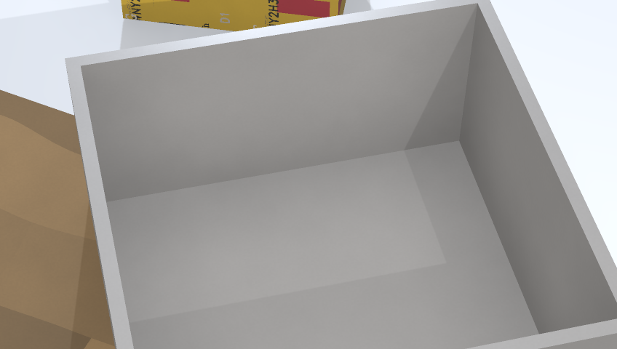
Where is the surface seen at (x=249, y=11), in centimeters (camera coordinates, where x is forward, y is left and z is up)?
(56.5, 2.4, 6.5)

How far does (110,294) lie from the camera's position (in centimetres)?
40.0

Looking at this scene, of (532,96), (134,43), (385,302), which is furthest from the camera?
(134,43)

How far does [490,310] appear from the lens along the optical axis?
482mm

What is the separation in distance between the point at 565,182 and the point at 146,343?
149 millimetres

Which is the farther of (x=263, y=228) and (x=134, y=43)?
(x=134, y=43)

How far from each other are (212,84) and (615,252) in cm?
15.5

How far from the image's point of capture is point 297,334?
475mm

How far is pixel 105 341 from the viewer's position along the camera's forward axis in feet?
1.563

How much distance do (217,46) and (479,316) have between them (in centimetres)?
12.7

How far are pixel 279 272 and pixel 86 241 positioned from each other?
7.1cm

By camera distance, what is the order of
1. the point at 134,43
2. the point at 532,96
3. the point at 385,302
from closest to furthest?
the point at 532,96 → the point at 385,302 → the point at 134,43

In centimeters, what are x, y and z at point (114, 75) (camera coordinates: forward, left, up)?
(46.6, 6.4, 3.2)

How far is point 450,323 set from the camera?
47.9cm

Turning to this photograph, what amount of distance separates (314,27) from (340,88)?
32mm

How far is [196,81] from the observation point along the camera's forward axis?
47.7 centimetres

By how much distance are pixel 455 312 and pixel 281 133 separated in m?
0.090

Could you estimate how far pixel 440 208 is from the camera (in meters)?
0.512

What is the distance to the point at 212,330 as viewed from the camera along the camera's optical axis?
1.562ft

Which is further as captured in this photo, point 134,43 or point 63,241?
point 134,43

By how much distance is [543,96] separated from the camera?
0.553 metres

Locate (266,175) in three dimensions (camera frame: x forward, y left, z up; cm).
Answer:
(52.1, 1.5, 0.0)
